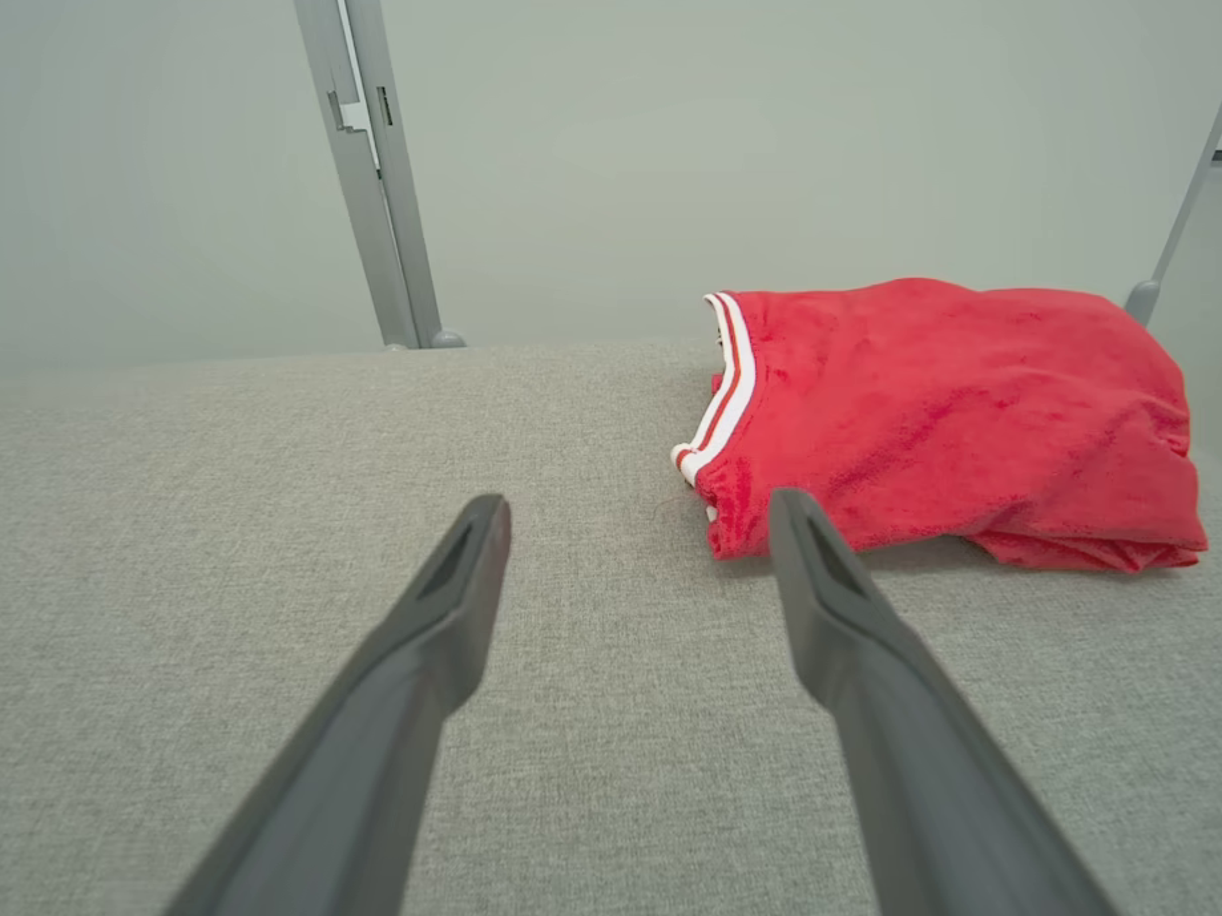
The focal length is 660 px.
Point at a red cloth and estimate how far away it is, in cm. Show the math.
Pixel: (972, 412)
Edge pixels: (705, 414), (1187, 430)
Size in the image = sqrt((1187 - 705)^2 + (430 - 414)^2) = 482 px
Physical size ≈ 18.8 cm
Distance from the camera = focal length * physical size / size in the image = 660 * 18.8 / 482 = 25.7 cm
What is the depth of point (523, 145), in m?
0.663
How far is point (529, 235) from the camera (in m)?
0.714
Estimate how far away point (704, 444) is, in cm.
26.3
